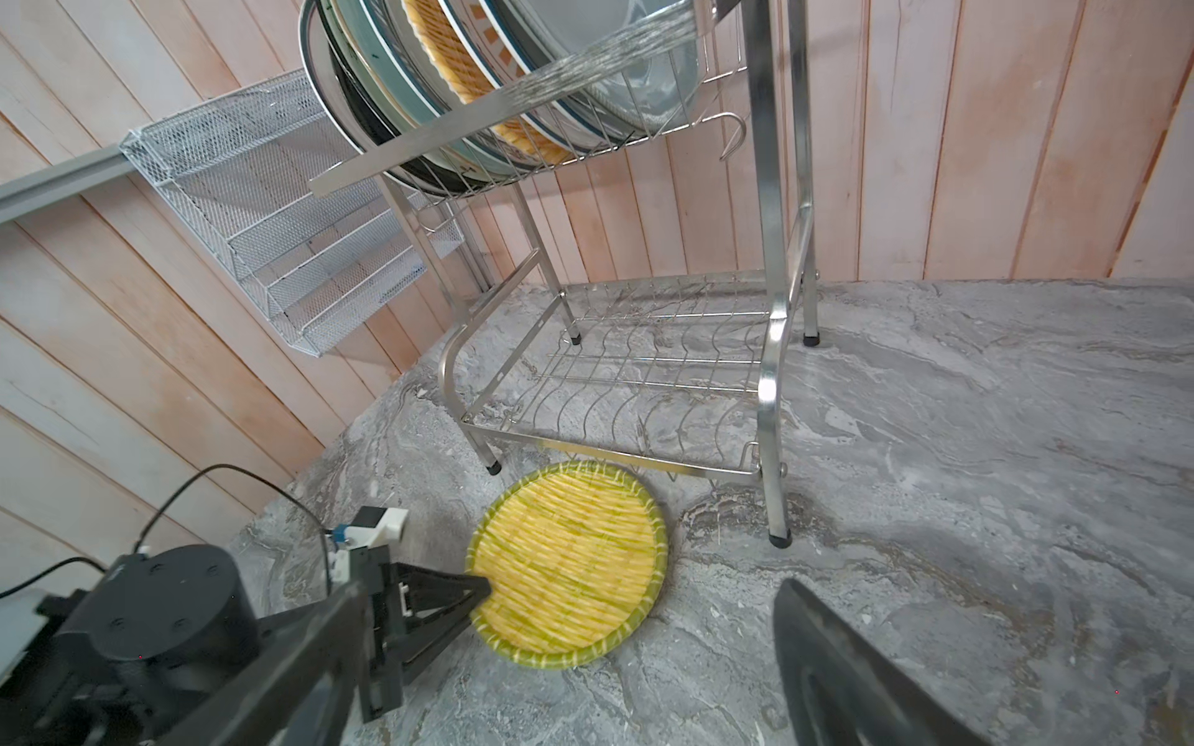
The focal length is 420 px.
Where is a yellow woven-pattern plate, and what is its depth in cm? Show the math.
Location: (569, 539)
Edge pixels: (555, 464), (580, 665)
Size in pixels = √((580 - 555)² + (665 - 464)²) = 203 px
Real size ≈ 16.8 cm
Distance from the camera = focal length · real size / size in pixels = 420 · 16.8 / 203 = 34.8 cm
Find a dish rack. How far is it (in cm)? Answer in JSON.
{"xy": [321, 260], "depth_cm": 61.0}
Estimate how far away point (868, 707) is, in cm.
6.5
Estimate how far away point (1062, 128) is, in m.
0.37
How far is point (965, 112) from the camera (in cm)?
39.6
